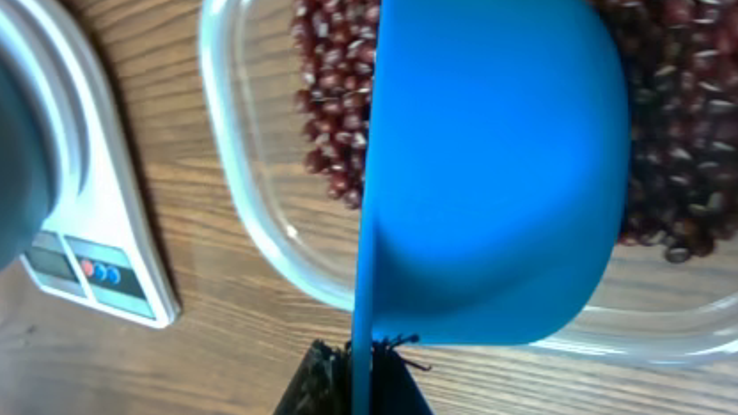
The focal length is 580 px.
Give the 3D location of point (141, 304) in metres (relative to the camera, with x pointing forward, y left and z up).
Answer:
(0.363, 0.142, -0.060)

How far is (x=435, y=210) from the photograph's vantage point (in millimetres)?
102

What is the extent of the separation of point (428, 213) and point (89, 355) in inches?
17.77

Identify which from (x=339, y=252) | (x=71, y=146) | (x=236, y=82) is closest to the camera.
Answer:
(x=236, y=82)

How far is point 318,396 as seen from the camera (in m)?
0.074

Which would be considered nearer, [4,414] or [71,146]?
[71,146]

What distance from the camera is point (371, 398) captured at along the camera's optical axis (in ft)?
0.255

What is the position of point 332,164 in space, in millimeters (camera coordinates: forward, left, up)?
(201, 13, 15)

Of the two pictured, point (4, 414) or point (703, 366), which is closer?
point (703, 366)

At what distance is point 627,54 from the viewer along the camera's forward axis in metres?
0.149

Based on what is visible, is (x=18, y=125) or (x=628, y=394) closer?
(x=628, y=394)

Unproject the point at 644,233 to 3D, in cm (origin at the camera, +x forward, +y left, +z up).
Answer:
(15.7, -7.5, -0.7)

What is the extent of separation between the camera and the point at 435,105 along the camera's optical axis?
0.334 ft

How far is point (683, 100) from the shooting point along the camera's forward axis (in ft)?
0.465

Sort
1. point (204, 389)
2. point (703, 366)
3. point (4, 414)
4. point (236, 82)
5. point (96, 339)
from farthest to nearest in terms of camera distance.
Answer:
point (4, 414) → point (96, 339) → point (204, 389) → point (703, 366) → point (236, 82)

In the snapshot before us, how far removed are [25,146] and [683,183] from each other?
29.4 centimetres

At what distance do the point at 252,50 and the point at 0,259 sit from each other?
0.209 metres

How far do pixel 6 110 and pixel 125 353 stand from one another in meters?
0.221

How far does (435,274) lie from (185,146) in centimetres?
23.3

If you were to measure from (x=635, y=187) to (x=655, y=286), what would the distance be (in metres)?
0.061

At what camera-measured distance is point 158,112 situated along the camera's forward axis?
0.306m

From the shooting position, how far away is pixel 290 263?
0.188 meters

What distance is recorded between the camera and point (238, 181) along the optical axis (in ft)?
0.606
